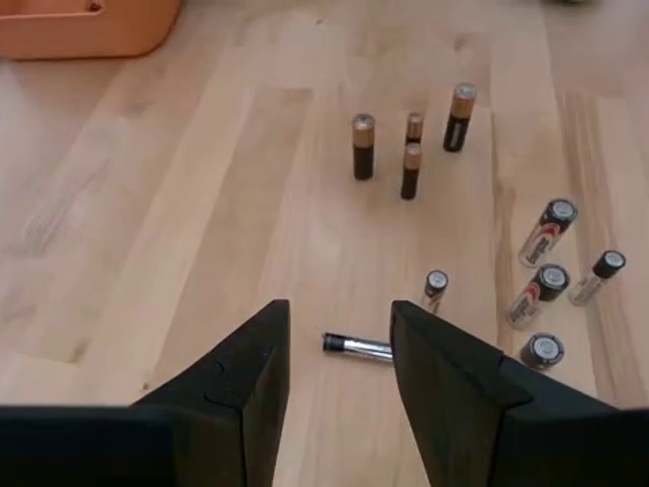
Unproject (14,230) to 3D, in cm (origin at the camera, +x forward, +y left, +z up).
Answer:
(30.8, 22.7, 0.9)

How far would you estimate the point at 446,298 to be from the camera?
0.842ft

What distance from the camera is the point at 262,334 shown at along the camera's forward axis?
0.272 feet

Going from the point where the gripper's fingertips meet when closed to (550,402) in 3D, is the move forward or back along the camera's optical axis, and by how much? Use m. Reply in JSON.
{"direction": "back", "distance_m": 0.050}

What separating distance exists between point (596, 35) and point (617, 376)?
0.291 m

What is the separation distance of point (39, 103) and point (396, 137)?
320mm

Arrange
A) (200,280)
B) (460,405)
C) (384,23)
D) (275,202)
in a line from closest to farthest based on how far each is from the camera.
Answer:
(460,405) → (200,280) → (275,202) → (384,23)

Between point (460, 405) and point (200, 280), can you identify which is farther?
point (200, 280)

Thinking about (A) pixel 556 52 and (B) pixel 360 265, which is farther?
(A) pixel 556 52

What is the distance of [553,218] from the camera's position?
0.225 m

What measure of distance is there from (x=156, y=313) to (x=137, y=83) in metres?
0.234

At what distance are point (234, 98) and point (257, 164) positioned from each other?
0.264 ft

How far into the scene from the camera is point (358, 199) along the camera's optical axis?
30.0cm

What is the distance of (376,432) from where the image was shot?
221 millimetres

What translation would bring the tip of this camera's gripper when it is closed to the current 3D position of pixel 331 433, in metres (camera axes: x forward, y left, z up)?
(0.112, 0.002, -0.076)

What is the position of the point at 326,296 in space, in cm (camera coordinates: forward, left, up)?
(26.2, -0.1, -3.2)

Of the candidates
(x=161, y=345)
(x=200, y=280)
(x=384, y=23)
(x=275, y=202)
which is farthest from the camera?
(x=384, y=23)

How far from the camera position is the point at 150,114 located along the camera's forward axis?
36.4 cm

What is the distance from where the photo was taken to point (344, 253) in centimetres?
27.8

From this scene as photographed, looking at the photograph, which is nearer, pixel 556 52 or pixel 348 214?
pixel 348 214

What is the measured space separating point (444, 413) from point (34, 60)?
50.8cm

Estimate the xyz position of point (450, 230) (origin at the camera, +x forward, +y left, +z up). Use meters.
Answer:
(0.281, -0.080, 0.008)

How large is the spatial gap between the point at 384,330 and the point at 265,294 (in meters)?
0.074

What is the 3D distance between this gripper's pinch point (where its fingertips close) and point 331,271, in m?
0.162

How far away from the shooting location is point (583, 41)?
0.370 metres

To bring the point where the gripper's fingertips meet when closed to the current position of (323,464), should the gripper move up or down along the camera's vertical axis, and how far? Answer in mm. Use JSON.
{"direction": "down", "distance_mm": 89}

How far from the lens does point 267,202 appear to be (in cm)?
30.4
